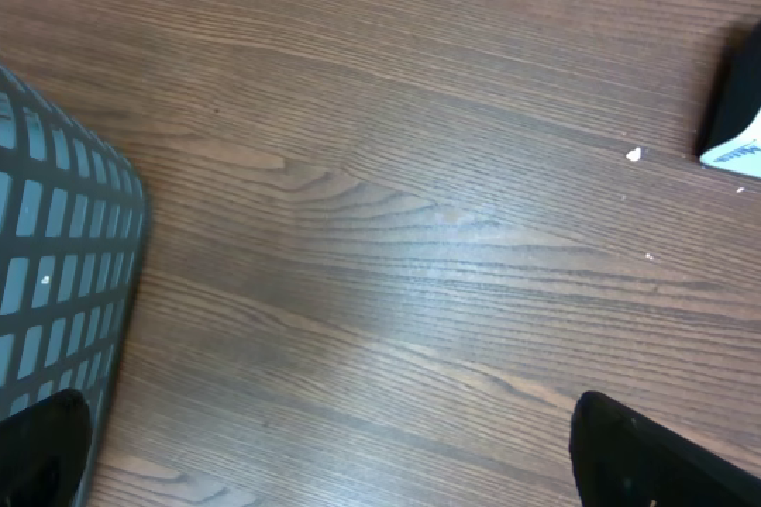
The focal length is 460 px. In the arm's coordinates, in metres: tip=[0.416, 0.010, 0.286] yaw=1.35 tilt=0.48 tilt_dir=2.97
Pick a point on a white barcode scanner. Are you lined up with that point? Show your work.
White barcode scanner: pixel (737, 152)
Going straight down, the gripper lands at: (330, 302)
Error right in the image ≈ 0.304 m
Error up in the image ≈ 0.119 m
Image right, in the arm's axes = (cos(yaw), sin(yaw)) = (cos(1.35), sin(1.35)) = (0.219, 0.976)
Image up, in the arm's axes = (-sin(yaw), cos(yaw)) = (-0.976, 0.219)
Move = error right * image right + error up * image up = 0.304 * (0.219, 0.976) + 0.119 * (-0.976, 0.219) = (-0.050, 0.323) m
Target = tip + move = (0.416, 0.010) + (-0.050, 0.323) = (0.366, 0.333) m
Length of the move = sqrt((-0.050)^2 + 0.323^2) = 0.327 m
Lined up (within 0.02 m)? 0.327 >= 0.02, so no
